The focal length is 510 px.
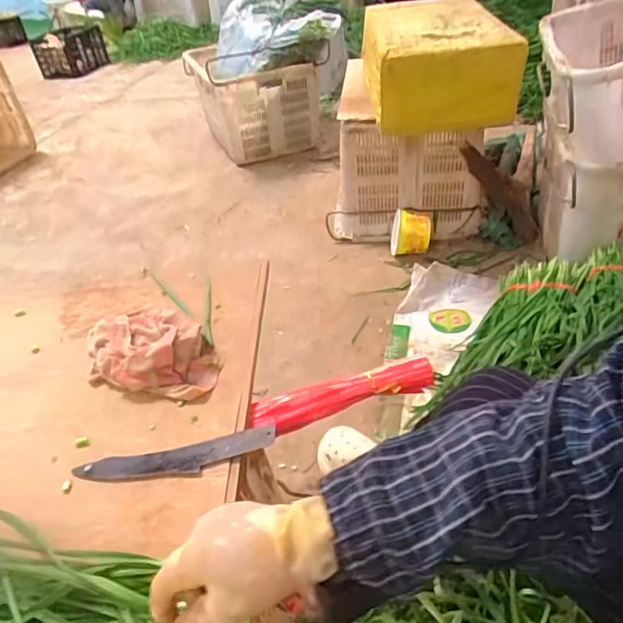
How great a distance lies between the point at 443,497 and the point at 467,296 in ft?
3.451

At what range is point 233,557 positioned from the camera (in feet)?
1.096

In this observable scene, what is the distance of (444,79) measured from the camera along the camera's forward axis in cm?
116.5

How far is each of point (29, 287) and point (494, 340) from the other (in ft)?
4.530

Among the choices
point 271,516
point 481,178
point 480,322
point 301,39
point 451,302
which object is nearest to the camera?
point 271,516

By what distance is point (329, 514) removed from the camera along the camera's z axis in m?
0.338

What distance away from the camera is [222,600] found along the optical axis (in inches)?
13.01

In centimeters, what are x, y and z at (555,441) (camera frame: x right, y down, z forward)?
(16.0, 8.5, 33.2)

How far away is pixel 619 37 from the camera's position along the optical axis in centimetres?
128.2

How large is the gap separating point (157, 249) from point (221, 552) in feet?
4.730

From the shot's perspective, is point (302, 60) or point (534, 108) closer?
point (302, 60)

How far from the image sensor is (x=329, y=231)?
1609 mm

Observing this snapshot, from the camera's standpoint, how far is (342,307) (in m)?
1.332

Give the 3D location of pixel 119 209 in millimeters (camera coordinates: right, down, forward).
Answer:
(-708, -377, 1870)

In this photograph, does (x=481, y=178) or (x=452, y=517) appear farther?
(x=481, y=178)

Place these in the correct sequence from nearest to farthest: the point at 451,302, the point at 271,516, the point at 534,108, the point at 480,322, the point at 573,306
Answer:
1. the point at 271,516
2. the point at 573,306
3. the point at 480,322
4. the point at 451,302
5. the point at 534,108

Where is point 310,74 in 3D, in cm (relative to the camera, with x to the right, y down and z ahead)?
(-0.5, -92.7, 198.1)

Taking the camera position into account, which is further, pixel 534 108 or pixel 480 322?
pixel 534 108

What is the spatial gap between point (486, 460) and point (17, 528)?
0.453m

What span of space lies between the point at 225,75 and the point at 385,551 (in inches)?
79.36

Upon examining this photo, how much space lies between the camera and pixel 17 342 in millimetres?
743

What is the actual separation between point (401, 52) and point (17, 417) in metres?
1.082

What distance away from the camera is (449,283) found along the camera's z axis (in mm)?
1343
